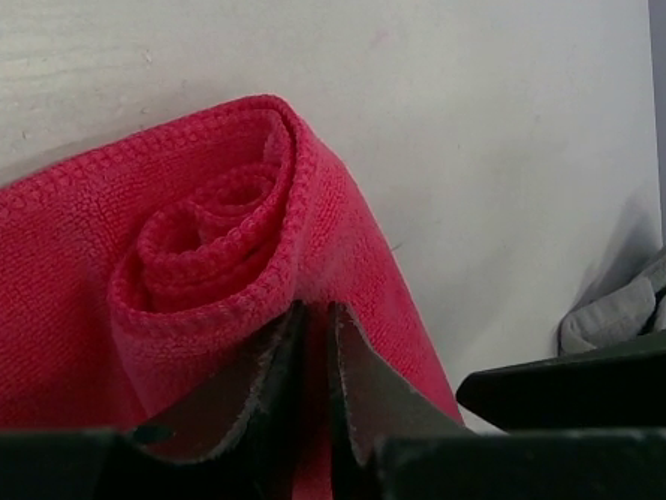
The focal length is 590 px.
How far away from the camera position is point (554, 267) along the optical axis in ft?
1.176

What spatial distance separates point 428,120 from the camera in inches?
9.82

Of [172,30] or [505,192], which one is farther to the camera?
[505,192]

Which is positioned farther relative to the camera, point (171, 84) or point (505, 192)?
point (505, 192)

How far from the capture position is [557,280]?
36.4cm

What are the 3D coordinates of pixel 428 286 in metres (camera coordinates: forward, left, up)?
(0.257, -0.042, -0.016)

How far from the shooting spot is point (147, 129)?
0.151 m

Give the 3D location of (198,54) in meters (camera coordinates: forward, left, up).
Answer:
(0.164, 0.038, 0.056)

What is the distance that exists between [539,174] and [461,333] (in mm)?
116

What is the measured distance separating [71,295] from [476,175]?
199 mm

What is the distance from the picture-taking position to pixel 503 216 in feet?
1.002

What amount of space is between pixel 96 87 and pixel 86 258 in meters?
0.042

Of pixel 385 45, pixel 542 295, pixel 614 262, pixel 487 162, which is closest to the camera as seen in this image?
pixel 385 45

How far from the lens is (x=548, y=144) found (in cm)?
34.2

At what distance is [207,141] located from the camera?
152mm

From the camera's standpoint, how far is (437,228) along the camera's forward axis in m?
0.259

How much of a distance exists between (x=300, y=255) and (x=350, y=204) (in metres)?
0.023

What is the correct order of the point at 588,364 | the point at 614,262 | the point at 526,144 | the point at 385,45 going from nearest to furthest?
the point at 588,364
the point at 385,45
the point at 526,144
the point at 614,262

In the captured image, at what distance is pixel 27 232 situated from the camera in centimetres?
13.2

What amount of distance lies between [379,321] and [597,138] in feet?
1.058

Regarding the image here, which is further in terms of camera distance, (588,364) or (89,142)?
(588,364)

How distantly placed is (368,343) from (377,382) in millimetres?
20

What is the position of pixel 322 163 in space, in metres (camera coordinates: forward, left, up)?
(0.141, 0.002, 0.021)
